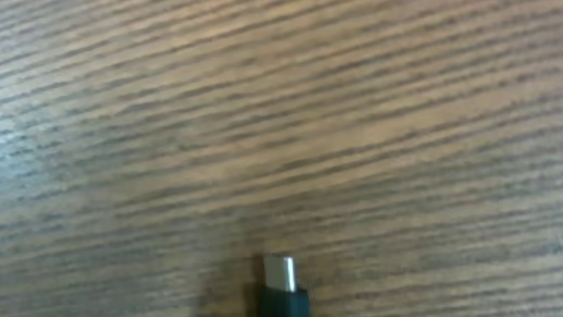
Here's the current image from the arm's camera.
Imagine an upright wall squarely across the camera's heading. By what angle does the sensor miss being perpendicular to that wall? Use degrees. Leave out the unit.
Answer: 8
